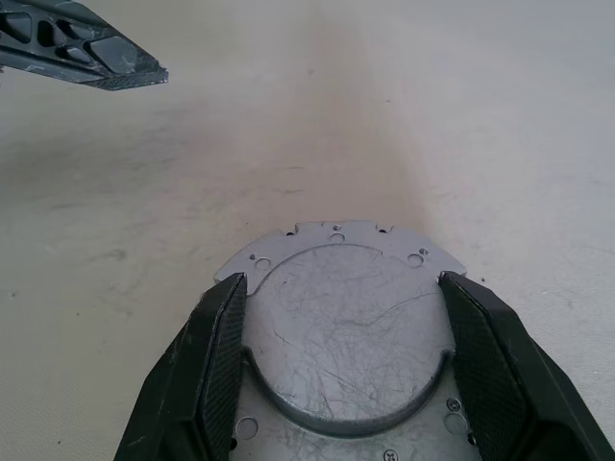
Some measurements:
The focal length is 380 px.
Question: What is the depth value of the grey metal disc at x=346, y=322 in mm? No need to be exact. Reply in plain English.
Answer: Its depth is about 97mm.

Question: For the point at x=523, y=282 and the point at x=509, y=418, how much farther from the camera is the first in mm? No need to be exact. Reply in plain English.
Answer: Around 57mm, I think.

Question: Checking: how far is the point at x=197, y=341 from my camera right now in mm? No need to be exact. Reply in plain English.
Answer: Estimated at 74mm.

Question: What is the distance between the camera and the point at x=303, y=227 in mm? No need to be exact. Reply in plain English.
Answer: About 122mm from the camera.

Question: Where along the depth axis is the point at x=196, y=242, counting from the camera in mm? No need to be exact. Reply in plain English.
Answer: About 146mm.

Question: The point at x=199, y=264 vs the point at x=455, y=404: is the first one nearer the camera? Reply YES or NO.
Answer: NO.

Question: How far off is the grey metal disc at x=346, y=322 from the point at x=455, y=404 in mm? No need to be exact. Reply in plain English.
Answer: I'd say 30mm.

